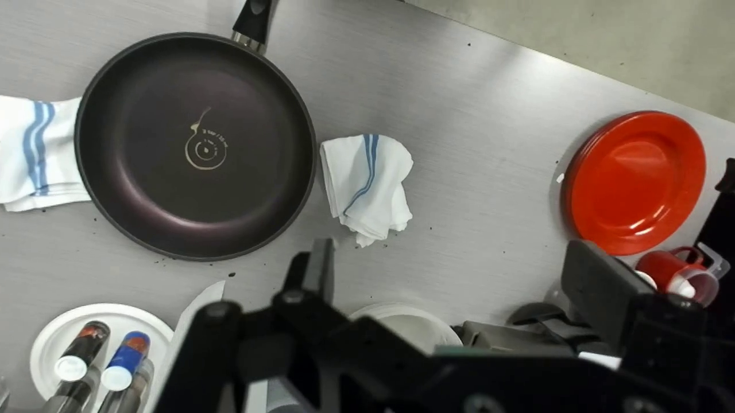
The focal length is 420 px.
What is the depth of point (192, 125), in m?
0.603
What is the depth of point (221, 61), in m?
0.578
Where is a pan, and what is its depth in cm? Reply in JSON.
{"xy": [195, 141], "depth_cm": 61.0}
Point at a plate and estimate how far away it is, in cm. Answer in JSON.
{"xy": [634, 190], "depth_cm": 74.5}
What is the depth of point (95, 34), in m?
0.558
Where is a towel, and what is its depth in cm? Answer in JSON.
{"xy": [366, 159], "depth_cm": 63.7}
